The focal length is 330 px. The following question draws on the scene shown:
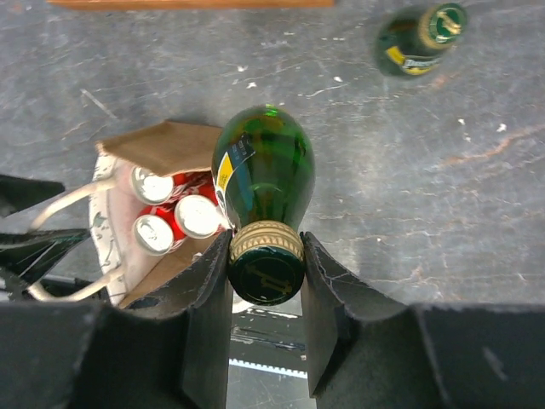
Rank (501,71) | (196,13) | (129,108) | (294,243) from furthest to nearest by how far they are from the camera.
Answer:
(129,108) > (196,13) > (501,71) > (294,243)

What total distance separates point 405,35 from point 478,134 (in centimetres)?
20.8

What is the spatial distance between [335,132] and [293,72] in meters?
0.094

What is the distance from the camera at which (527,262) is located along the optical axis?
44.8cm

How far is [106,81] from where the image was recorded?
47.0 cm

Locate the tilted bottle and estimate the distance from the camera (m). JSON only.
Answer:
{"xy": [264, 166], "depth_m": 0.163}

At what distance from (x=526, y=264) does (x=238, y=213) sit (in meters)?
0.473

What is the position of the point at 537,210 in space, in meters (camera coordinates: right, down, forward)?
(0.343, 0.007, 0.425)

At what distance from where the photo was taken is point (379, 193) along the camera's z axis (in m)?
0.454

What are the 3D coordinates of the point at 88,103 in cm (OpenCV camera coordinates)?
(-27.0, -15.0, 48.6)

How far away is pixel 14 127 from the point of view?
522mm

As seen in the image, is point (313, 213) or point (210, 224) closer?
point (210, 224)

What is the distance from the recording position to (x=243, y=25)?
1.362 ft

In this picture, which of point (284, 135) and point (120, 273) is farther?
point (120, 273)

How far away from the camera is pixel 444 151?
1.383 ft

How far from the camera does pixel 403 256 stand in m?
0.477

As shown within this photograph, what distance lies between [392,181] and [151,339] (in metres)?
0.451

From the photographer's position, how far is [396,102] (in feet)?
1.356
